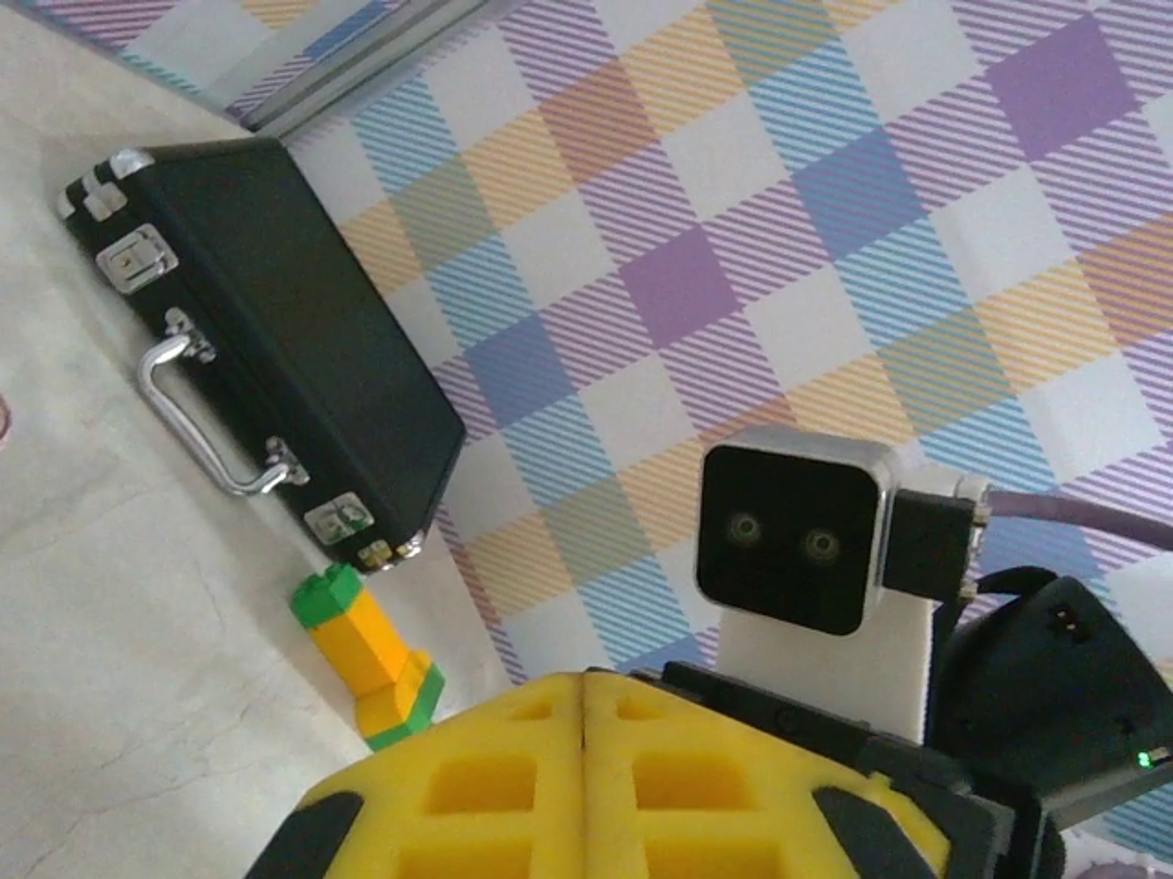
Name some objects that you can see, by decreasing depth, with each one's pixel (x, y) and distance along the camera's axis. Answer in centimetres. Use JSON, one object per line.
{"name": "yellow green toy block", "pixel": [396, 689], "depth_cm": 45.6}
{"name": "black briefcase", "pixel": [224, 251], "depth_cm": 42.8}

